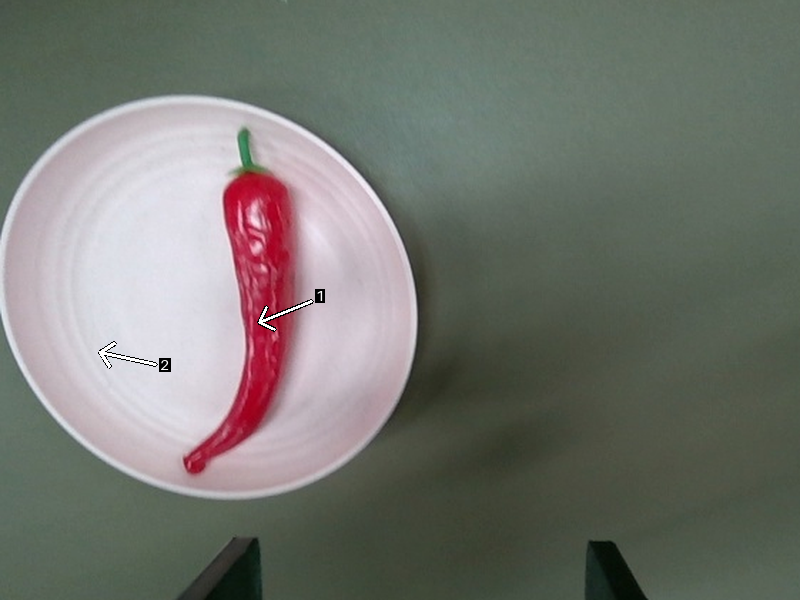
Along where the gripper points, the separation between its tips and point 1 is eleven centimetres.
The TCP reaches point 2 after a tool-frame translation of eighteen centimetres to the left, five centimetres up and thirteen centimetres forward.
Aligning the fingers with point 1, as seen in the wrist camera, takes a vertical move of six centimetres up.
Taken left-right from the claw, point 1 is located nine centimetres to the left.
